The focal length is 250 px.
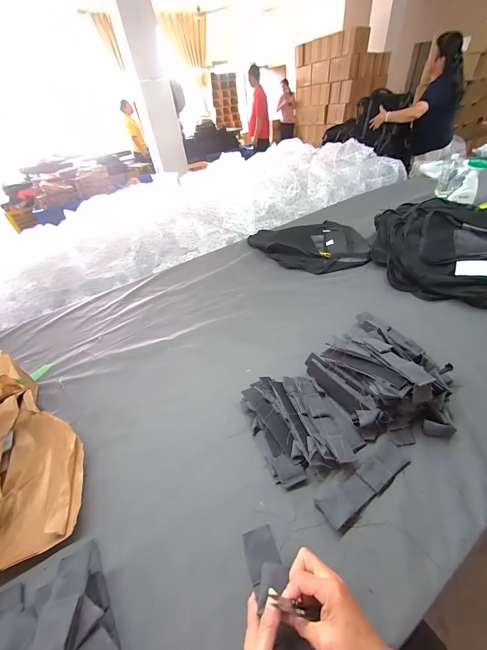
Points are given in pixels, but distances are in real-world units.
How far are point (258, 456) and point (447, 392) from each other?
0.406m

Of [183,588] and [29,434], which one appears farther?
[29,434]

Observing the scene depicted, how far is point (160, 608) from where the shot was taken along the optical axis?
0.383 metres

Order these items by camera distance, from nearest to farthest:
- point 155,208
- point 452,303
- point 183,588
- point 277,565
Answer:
1. point 277,565
2. point 183,588
3. point 452,303
4. point 155,208

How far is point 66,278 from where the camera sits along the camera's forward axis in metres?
1.551

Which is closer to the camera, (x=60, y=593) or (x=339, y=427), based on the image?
(x=60, y=593)

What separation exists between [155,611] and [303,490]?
293 millimetres

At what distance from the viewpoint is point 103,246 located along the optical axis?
181.8 cm

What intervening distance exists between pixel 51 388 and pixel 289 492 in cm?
70.1

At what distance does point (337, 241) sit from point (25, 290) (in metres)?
1.892

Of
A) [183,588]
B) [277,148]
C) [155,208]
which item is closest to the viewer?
[183,588]

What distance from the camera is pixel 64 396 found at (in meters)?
0.705

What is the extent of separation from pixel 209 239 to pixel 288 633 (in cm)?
148.5

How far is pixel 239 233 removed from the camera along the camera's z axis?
1531 millimetres

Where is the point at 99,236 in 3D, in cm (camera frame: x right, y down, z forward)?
(-109.9, -67.7, 191.0)

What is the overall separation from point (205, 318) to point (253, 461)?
511 millimetres

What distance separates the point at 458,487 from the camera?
0.452 metres

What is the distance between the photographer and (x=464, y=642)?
2.718ft

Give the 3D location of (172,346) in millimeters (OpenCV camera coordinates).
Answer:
(-219, 65, 769)

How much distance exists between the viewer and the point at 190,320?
2.927ft

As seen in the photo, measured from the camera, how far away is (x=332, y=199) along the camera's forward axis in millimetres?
1753

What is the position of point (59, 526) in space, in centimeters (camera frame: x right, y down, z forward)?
(-33.4, 36.7, 45.6)
